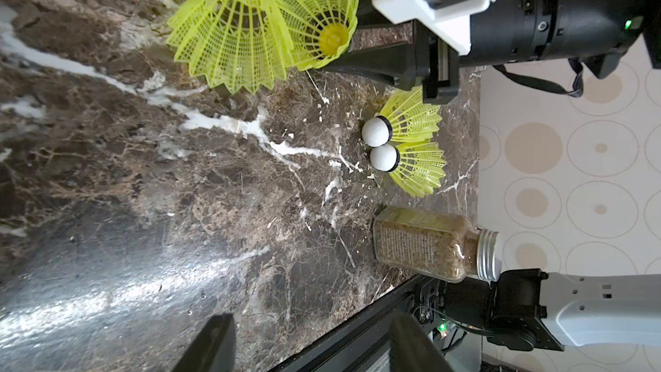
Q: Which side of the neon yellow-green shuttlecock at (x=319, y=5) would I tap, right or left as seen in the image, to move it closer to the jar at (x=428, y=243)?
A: left
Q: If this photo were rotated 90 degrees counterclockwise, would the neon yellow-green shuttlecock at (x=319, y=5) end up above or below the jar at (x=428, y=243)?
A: below
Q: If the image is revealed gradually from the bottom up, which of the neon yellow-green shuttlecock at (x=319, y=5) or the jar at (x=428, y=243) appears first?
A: the jar
